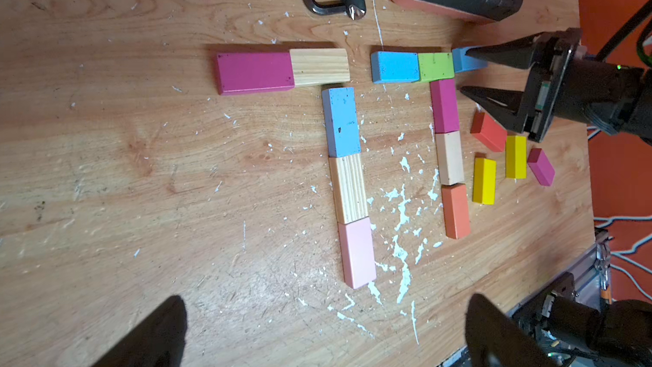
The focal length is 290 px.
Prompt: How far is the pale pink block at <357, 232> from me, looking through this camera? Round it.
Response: Roughly 28 cm

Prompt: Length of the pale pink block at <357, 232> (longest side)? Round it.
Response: Roughly 6 cm

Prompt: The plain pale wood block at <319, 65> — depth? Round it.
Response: Roughly 26 cm

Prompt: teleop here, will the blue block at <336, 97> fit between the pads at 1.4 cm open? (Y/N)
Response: N

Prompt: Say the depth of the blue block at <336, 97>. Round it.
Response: Roughly 27 cm

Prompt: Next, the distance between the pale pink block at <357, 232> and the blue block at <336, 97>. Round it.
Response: Roughly 12 cm

